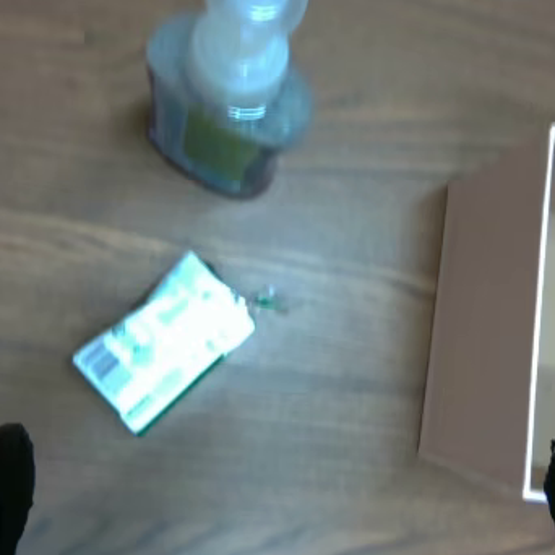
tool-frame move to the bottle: 26 mm to the left, 34 mm up, 166 mm forward.
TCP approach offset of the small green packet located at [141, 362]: 156 mm.
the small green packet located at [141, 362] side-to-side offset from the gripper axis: 80 mm to the left.
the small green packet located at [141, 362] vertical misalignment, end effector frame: 95 mm down.
